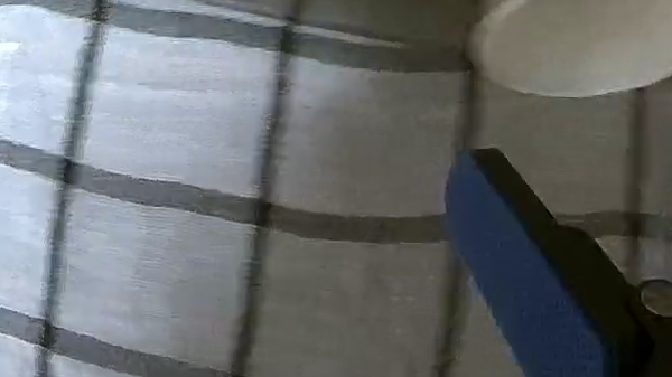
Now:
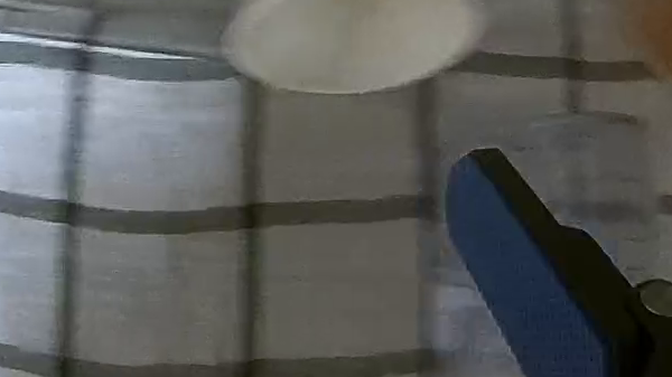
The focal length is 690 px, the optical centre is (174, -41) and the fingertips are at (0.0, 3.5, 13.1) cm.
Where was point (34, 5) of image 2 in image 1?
out of view
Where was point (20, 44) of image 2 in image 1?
[214, 17]
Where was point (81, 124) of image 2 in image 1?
[280, 113]
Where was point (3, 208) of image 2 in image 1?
[181, 203]
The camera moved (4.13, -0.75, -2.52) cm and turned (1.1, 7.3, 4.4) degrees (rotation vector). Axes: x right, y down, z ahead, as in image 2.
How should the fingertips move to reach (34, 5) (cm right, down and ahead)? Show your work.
Same point in image 1: out of view, so can't triangulate
Estimated depth ≈ 23.8 cm
Right of the camera = (x − centre x) × depth ÷ focal length = (34 − 174) × 23.8 ÷ 690 = -4.8 cm
Down from the camera = (y − centre y) × depth ÷ focal length = (5 − (-41)) × 23.8 ÷ 690 = 1.6 cm
Offset = (right, down, depth) − fingertips = (-4.8, 1.6, 23.8) − (0.0, 3.5, 13.1) = (-4.8, -1.9, 10.7) cm
Between the fingers? no
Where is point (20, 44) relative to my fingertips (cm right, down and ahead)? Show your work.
Same point in image 1: (214, 17)
Lens distortion: small
Corrected for the turn = (214, 17) rotated by (-1.1, -7.3, -4.4) degrees = (131, 31)
Shift in x = 131 − 20 = 111 px
Pixels from centre = 131 − 174 = -43 px
Depth = (focal length × move right − pixels from centre × move ahead) ÷ shift = (690 × 4.13 − (-43) × (-2.52)) ÷ 111 = (2849.7 − 108.36) ÷ 111 = 2741.34 ÷ 111 = 24.7 cm
Right of the camera = (x − centre x) × depth ÷ focal length = (20 − 174) × 24.7 ÷ 690 = -5.5 cm
Down from the camera = (y − centre y) × depth ÷ focal length = (44 − (-41)) × 24.7 ÷ 690 = 3.0 cm
Offset = (right, down, depth) − fingertips = (-5.5, 3.0, 24.7) − (0.0, 3.5, 13.1) = (-5.5, -0.5, 11.6) cm
Between the fingers? no
